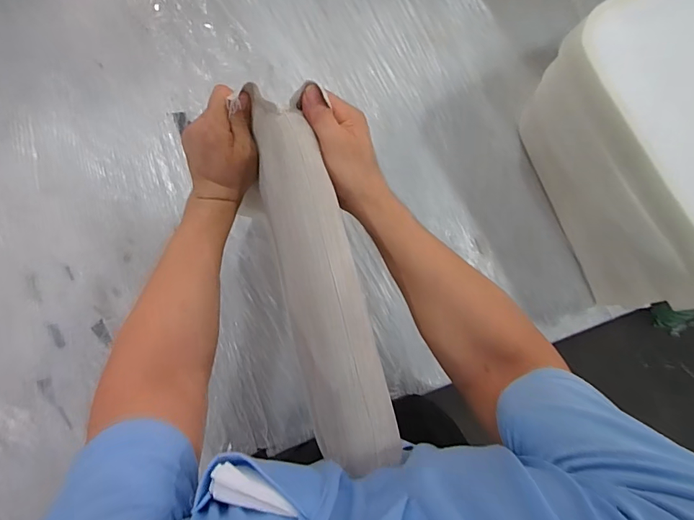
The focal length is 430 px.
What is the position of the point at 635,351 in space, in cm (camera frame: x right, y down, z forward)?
(96.8, 31.1, 153.2)

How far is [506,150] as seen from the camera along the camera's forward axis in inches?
35.10

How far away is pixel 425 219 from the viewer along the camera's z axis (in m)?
0.867

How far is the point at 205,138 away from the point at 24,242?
22.85 inches

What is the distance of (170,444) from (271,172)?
0.909 feet

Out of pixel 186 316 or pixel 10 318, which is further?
pixel 10 318

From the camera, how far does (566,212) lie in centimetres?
83.2

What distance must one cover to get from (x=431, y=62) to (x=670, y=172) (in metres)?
0.500

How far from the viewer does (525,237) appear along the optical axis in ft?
2.873

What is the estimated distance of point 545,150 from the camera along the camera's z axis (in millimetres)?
797

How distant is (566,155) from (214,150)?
0.579 meters

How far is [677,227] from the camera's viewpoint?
0.624m

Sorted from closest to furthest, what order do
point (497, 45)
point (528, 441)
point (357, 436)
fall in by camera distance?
point (528, 441) → point (357, 436) → point (497, 45)

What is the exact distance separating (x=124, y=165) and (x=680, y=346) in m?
1.725

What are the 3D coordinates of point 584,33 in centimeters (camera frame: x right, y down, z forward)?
(32.6, -31.2, 62.1)

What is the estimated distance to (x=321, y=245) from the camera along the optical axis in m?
0.402

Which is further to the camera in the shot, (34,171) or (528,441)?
(34,171)

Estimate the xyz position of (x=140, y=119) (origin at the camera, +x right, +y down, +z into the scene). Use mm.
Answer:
(-415, -282, 842)

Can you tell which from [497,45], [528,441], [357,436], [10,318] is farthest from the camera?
[497,45]

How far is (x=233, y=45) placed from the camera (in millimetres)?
870

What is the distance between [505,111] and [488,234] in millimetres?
254

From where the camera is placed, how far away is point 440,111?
89.2 cm

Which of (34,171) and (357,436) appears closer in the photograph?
(357,436)
